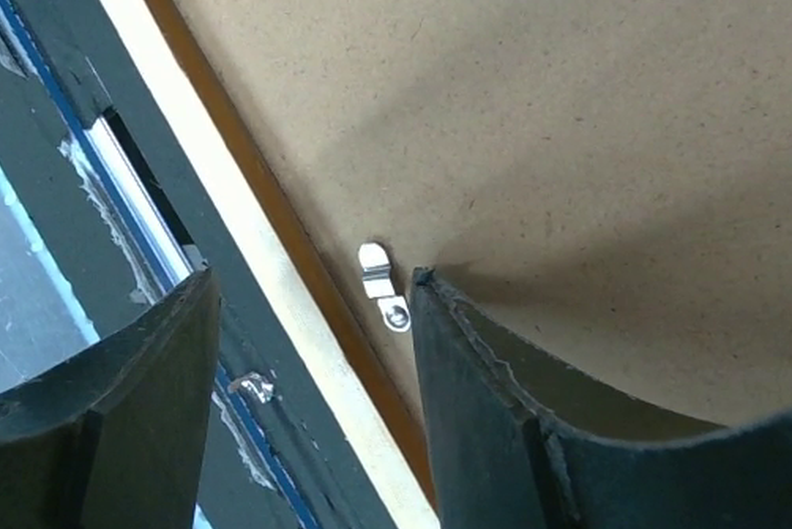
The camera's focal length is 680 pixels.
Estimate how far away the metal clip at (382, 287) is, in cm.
16.6
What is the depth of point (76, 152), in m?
0.229
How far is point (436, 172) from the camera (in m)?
0.143
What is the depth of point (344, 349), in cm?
16.3
